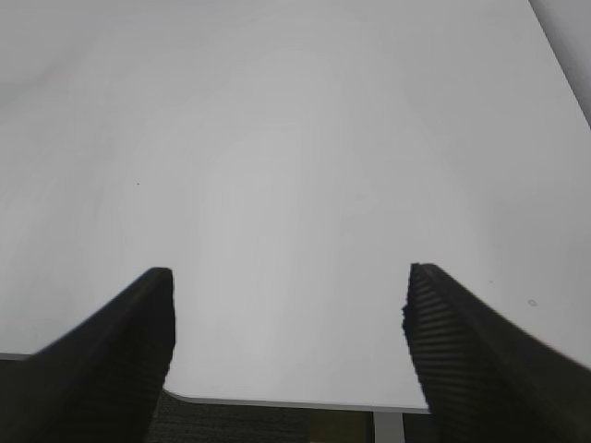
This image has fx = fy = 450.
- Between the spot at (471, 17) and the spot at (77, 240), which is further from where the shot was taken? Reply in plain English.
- From the camera's viewpoint, the farther of the spot at (77, 240) and the spot at (471, 17) is the spot at (471, 17).
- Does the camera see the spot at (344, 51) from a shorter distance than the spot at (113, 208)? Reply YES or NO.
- NO
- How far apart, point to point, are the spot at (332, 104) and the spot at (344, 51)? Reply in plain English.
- From the spot at (332, 104) to the spot at (344, 51) it is 9.9 cm.
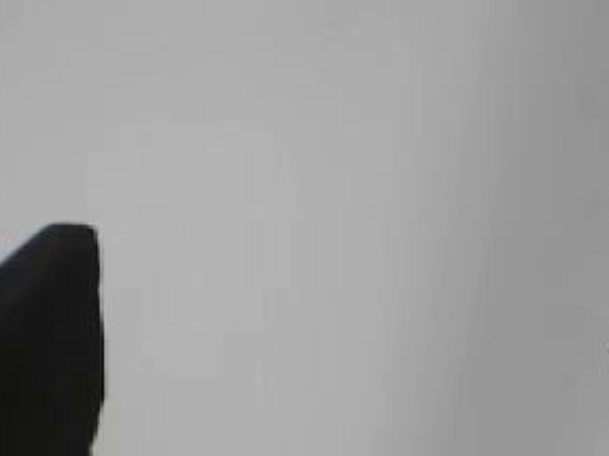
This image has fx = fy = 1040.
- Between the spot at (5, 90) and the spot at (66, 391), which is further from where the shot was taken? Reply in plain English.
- From the camera's viewpoint, the farther of the spot at (66, 391) and the spot at (5, 90) is the spot at (5, 90).
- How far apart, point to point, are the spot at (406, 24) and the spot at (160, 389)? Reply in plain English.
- From the spot at (406, 24) to the spot at (160, 389) it is 15.3 cm.
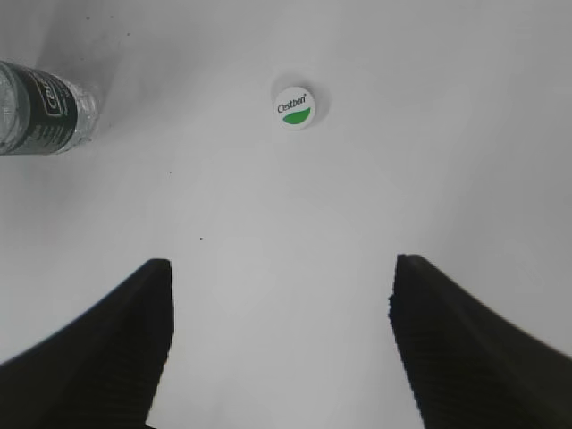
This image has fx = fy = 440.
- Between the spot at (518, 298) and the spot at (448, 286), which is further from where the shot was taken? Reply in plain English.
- From the camera's viewpoint, the farther of the spot at (448, 286) and the spot at (518, 298) is the spot at (518, 298).
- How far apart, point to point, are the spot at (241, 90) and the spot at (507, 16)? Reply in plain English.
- From the spot at (241, 90) to the spot at (507, 16) it is 19.1 cm.
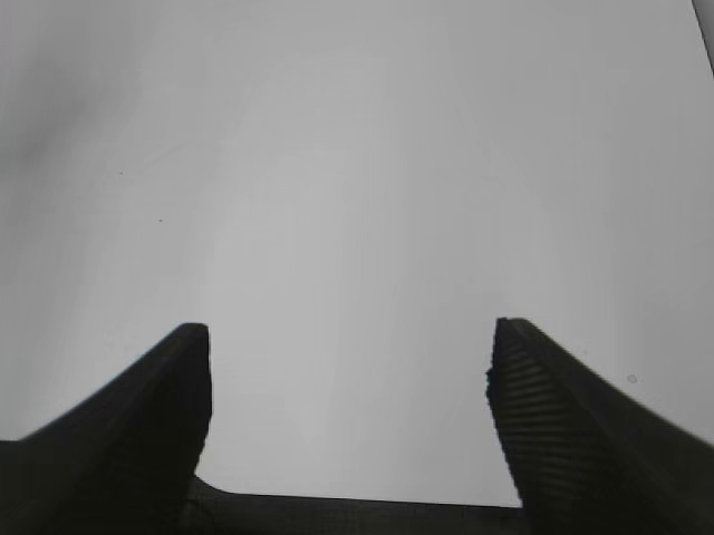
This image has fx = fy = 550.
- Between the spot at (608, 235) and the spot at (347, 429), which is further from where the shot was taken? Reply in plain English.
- From the camera's viewpoint, the farther of the spot at (347, 429) and the spot at (608, 235) is the spot at (608, 235).
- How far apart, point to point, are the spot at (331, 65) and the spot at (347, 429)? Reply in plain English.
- From the spot at (331, 65) to the spot at (347, 429) it is 30.9 cm.
